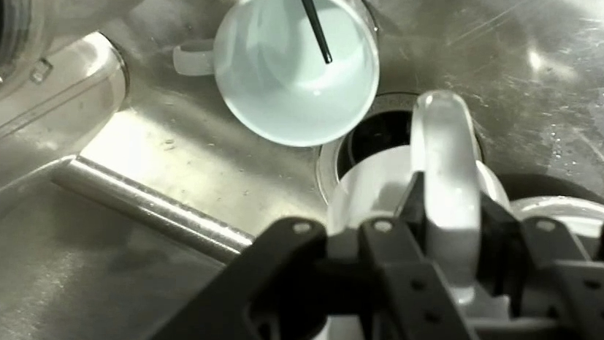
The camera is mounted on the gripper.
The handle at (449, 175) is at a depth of 14.3cm.
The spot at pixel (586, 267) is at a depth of 9.8cm.
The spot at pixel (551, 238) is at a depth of 11.7cm.
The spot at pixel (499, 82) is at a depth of 32.7cm.
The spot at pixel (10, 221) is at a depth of 36.9cm.
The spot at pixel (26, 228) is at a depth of 37.0cm.
